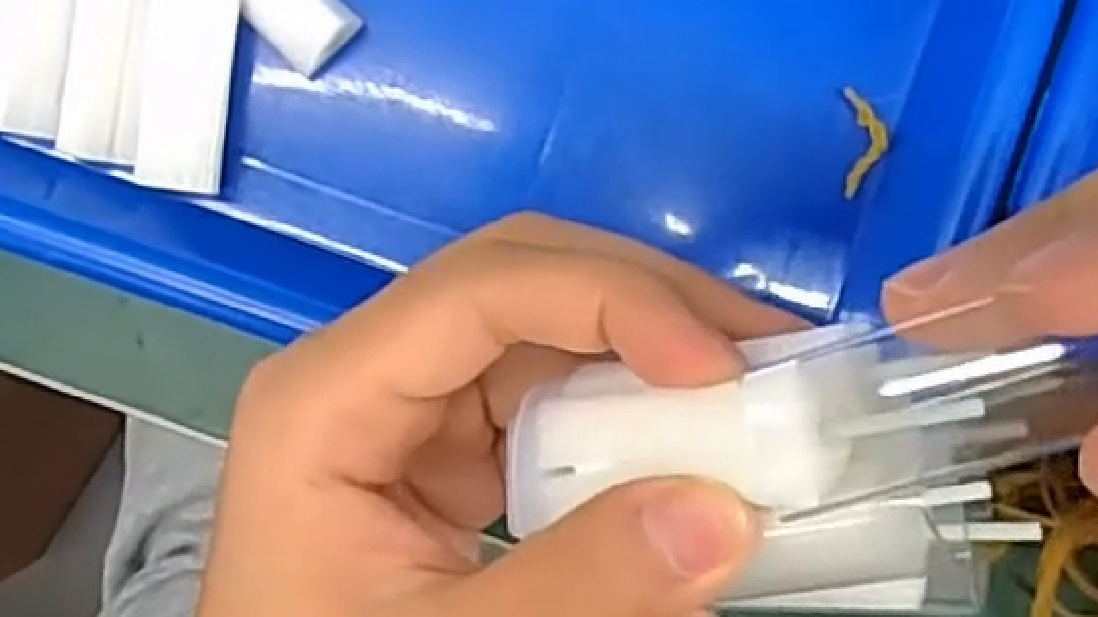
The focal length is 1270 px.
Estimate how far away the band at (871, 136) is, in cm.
29.0
